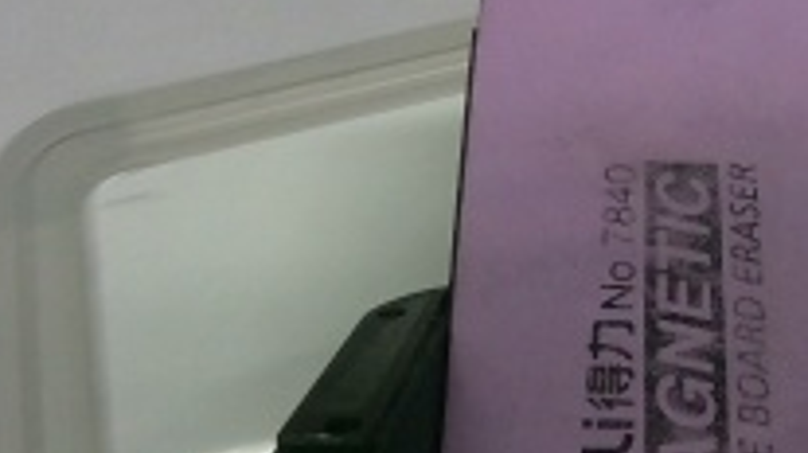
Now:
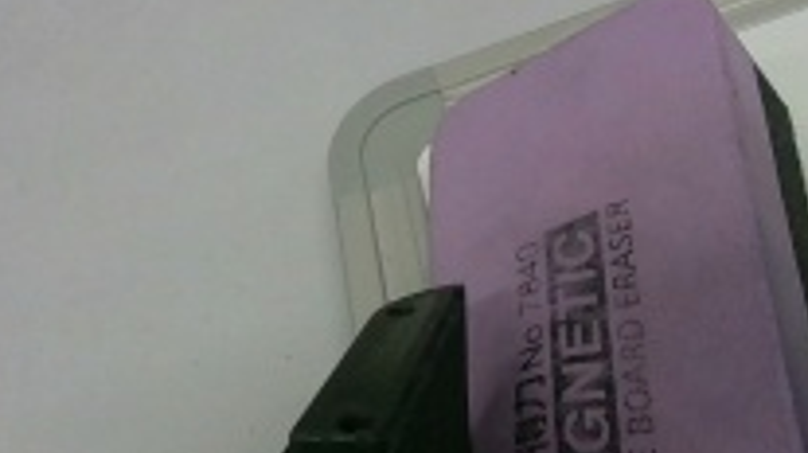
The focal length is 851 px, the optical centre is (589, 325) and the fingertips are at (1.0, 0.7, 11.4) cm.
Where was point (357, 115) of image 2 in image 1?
[25, 140]
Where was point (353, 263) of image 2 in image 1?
out of view
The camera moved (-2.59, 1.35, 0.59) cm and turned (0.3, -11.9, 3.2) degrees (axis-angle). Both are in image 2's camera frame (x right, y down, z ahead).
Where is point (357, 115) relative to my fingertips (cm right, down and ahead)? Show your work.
Same point in image 1: (25, 140)
Lens distortion: small
Without the rotation = (25, 140) rotated by (-0.3, 11.9, -3.2) degrees = (244, 187)
Shift in x = 244 - 357 = -113 px
Pixels from centre = 244 - 589 = -345 px
Depth = (focal length × move right - pixels from centre × move ahead) / shift = (851 × (-2.59) - (-345) × 0.59) / (-113) = (-2204.09 - (-203.55)) / (-113) = -2000.54 / (-113) = 17.7 cm
Right of the camera = (x - centre x) × depth / focal length = (357 - 589) × 17.7 / 851 = -4.8 cm
Down from the camera = (y - centre y) × depth / focal length = (115 - 325) × 17.7 / 851 = -4.4 cm
From the fingertips = (right, down, depth) - fingertips = (-4.8, -4.4, 17.7) - (1.0, 0.7, 11.4) = (-5.8, -5.1, 6.3) cm
If I closed now, would that point be between the fingertips? no
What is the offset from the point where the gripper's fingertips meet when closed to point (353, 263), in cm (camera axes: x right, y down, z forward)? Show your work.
Same point in image 1: out of view, so can't triangulate
Estimated depth ≈ 15.9 cm
Right of the camera = (x - centre x) × depth / focal length = (353 - 589) × 15.9 / 851 = -4.4 cm
Down from the camera = (y - centre y) × depth / focal length = (263 - 325) × 15.9 / 851 = -1.2 cm
From the fingertips = (right, down, depth) - fingertips = (-4.4, -1.2, 15.9) - (1.0, 0.7, 11.4) = (-5.4, -1.9, 4.5) cm
If I closed now, would that point be between the fingertips? no
